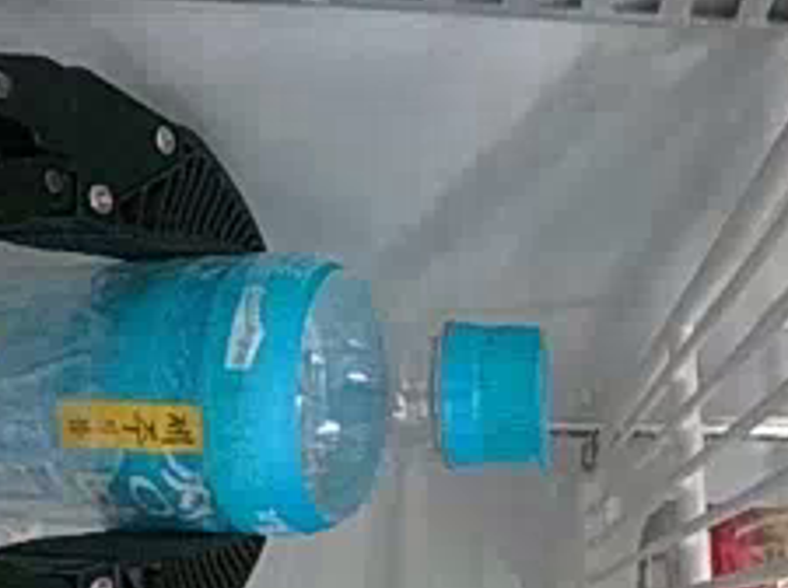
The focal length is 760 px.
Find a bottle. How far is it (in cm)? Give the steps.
Location: (173, 393)
Edges: (210, 260), (210, 530)
Apparent size = 530 - 260 = 270 px
Real size: about 5.7 cm
Depth = focal length * real size / apparent size = 760 * 5.7 / 270 = 16.0 cm
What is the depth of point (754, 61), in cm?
14.9
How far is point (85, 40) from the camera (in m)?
0.146
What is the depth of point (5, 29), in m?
0.143
